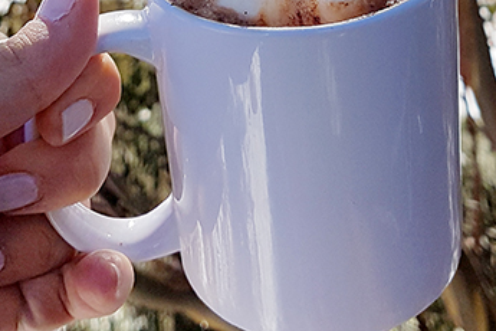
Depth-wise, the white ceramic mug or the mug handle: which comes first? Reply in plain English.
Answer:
The white ceramic mug, by the look of it.
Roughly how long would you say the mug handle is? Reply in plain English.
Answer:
Around 6.8 cm, longest side.
